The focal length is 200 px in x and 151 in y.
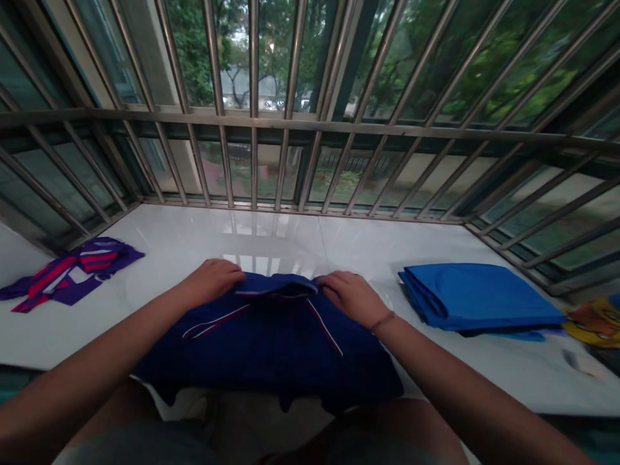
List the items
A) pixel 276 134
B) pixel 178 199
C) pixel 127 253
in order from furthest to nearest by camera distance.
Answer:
pixel 178 199 > pixel 276 134 > pixel 127 253

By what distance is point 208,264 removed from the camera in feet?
1.39

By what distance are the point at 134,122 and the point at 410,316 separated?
109.9 centimetres

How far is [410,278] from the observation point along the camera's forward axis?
0.60 meters

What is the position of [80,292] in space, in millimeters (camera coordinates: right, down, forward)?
(-568, 200, 407)

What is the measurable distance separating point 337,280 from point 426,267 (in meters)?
0.29

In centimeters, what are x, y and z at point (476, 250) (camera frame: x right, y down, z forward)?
(61.6, 8.6, 90.2)

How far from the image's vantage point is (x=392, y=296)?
63.0cm

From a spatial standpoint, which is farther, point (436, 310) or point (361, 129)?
point (361, 129)

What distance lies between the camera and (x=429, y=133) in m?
0.64

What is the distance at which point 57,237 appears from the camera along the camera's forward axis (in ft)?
1.57

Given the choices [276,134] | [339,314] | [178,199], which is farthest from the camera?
[178,199]

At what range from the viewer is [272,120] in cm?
55.4

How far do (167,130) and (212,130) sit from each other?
166 millimetres

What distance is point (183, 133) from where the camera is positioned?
24.66 inches

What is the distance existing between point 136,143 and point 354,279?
845mm

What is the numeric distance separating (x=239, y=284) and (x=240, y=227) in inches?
21.92

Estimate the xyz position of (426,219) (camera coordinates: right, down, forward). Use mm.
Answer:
(495, -78, 990)

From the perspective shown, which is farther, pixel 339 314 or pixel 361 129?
pixel 361 129

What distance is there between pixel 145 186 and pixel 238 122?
1.923 feet

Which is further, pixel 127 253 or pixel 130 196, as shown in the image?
pixel 130 196

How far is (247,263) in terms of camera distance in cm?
123.3

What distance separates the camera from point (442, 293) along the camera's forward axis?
53.2 centimetres
